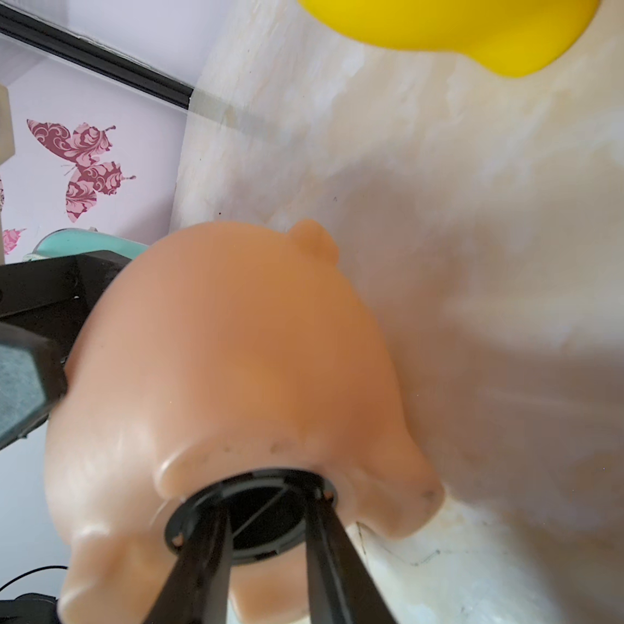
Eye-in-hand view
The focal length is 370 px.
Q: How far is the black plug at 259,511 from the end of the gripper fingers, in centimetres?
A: Estimated at 0.9 cm.
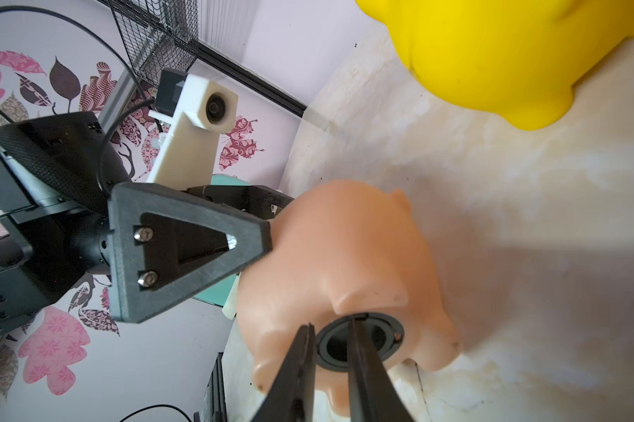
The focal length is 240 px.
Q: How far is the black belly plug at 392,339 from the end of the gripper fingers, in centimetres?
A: Estimated at 2.8 cm.
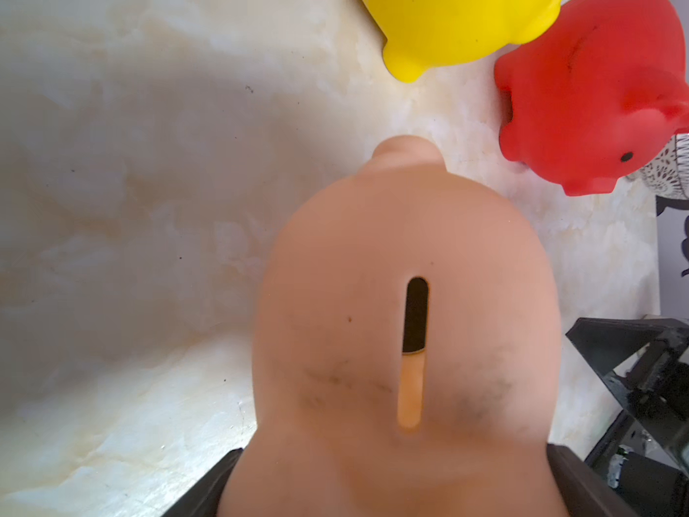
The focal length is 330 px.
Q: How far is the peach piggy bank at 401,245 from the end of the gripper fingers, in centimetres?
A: Estimated at 6.3 cm.
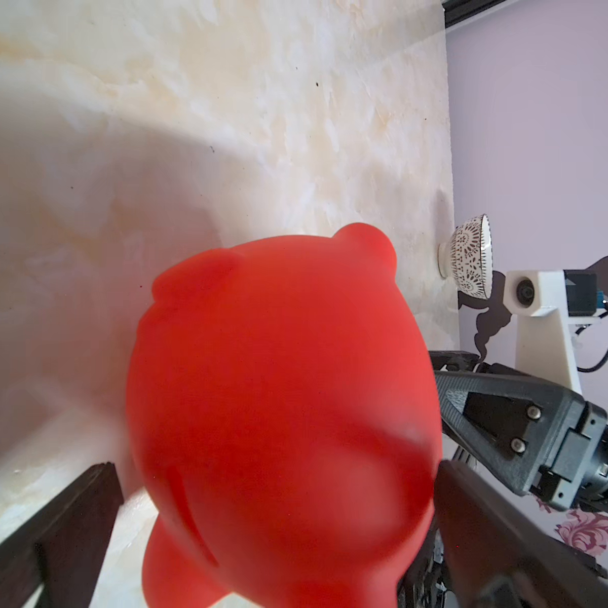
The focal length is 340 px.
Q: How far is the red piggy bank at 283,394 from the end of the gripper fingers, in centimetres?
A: Estimated at 3.0 cm.
